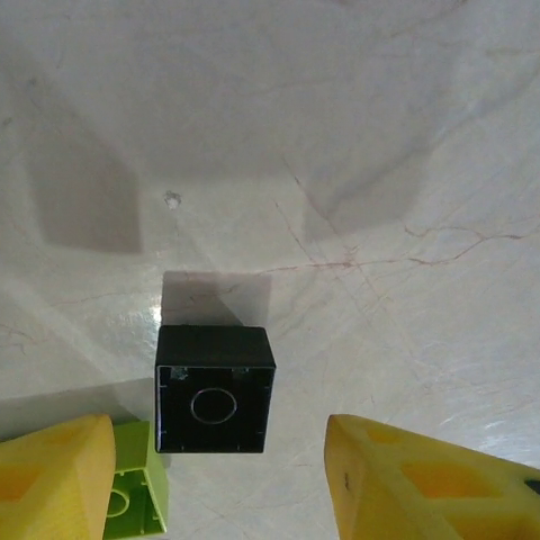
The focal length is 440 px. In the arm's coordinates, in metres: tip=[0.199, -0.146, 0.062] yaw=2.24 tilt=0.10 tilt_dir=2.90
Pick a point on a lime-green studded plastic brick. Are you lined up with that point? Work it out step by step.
Lime-green studded plastic brick: pixel (137, 509)
Where the gripper would land: (210, 370)
Error right in the picture ~ -0.024 m
Error up in the picture ~ -0.058 m
Picture right, in the arm's axes = (cos(yaw), sin(yaw)) = (cos(2.24), sin(2.24)) = (-0.620, 0.784)
Picture up, in the arm's axes = (-sin(yaw), cos(yaw)) = (-0.784, -0.620)
Move = error right * picture right + error up * picture up = -0.024 * (-0.620, 0.784) + (-0.058) * (-0.784, -0.620) = (0.060, 0.017) m
Goal = tip + move = (0.199, -0.146) + (0.060, 0.017) = (0.259, -0.129) m
Length of the move = sqrt(0.060**2 + 0.017**2) = 0.062 m
Lined up (within 0.02 m)? 0.062 >= 0.02, so no
